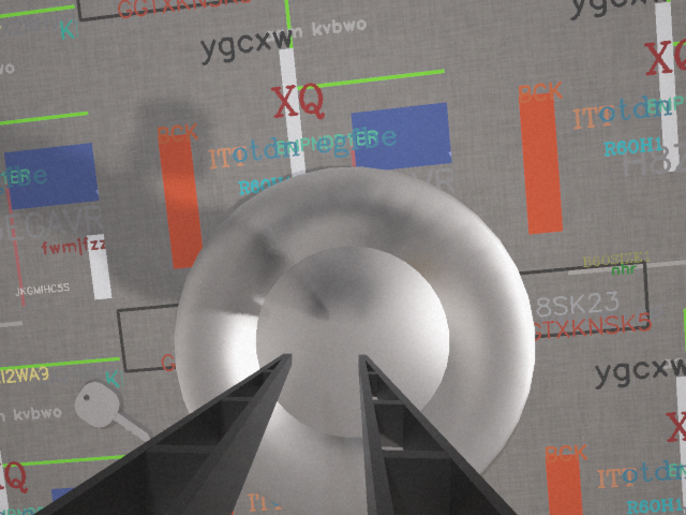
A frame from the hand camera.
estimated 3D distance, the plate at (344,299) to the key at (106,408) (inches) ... 6.3
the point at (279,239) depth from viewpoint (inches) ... 7.8
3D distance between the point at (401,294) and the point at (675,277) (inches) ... 6.2
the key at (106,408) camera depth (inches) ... 8.4
